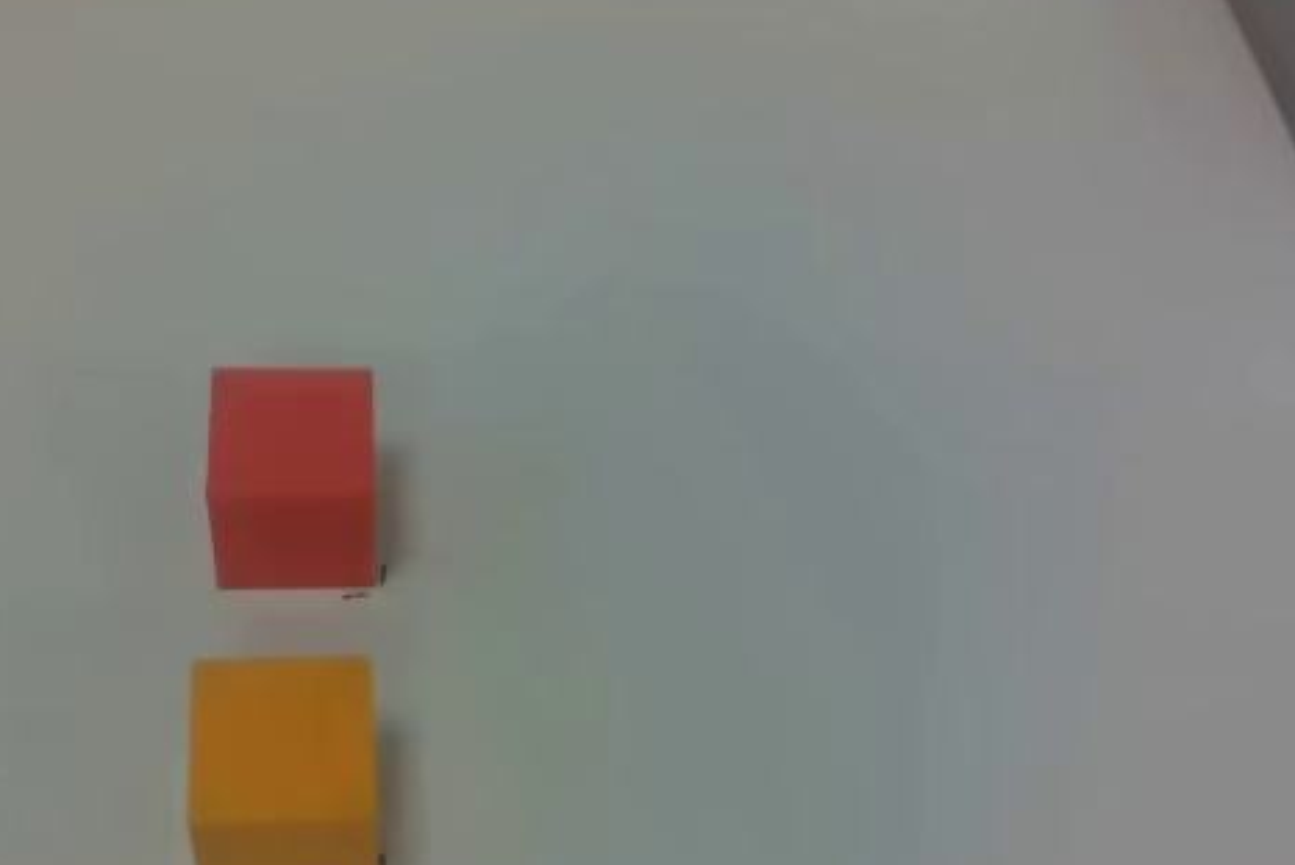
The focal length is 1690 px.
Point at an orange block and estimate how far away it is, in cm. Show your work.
Location: (284, 805)
Opposite edges: (190, 778), (376, 778)
Apparent size = 376 - 190 = 186 px
Real size ≈ 4.0 cm
Distance = focal length · real size / apparent size = 1690 · 4.0 / 186 = 36.3 cm
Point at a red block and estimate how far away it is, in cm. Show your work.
Location: (293, 429)
Opposite edges: (291, 368), (291, 588)
Apparent size = 588 - 368 = 220 px
Real size ≈ 5.6 cm
Distance = focal length · real size / apparent size = 1690 · 5.6 / 220 = 43.0 cm
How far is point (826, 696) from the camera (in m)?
0.427
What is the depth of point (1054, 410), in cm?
48.6
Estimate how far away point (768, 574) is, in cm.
44.9
